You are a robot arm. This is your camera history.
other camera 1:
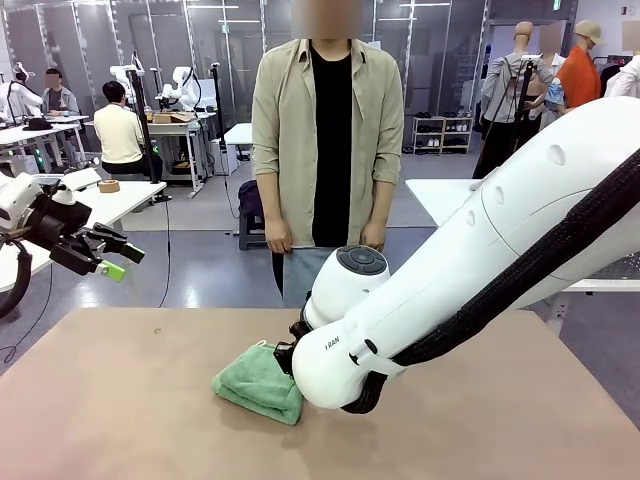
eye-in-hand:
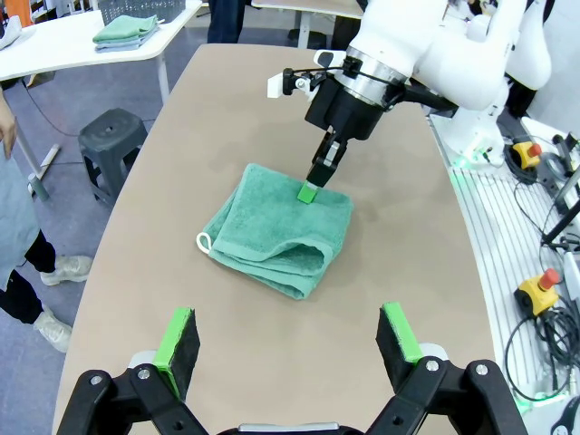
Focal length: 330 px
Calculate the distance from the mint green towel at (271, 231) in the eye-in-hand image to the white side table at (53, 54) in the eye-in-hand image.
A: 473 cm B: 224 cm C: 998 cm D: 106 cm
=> D
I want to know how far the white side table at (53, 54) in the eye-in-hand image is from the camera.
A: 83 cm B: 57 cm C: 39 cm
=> A
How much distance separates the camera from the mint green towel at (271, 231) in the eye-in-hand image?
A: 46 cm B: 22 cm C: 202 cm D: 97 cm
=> A
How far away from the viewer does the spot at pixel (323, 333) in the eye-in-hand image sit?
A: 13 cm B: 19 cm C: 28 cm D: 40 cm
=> D
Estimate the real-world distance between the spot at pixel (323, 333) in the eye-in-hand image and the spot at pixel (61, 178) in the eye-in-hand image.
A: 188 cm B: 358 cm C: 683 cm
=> A
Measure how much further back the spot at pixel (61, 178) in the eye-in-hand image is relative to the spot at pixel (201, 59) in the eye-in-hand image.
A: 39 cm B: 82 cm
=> B
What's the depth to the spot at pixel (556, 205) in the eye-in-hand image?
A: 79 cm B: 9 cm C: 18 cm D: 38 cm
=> A
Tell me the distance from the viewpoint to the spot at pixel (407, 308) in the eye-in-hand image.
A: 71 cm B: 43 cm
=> B
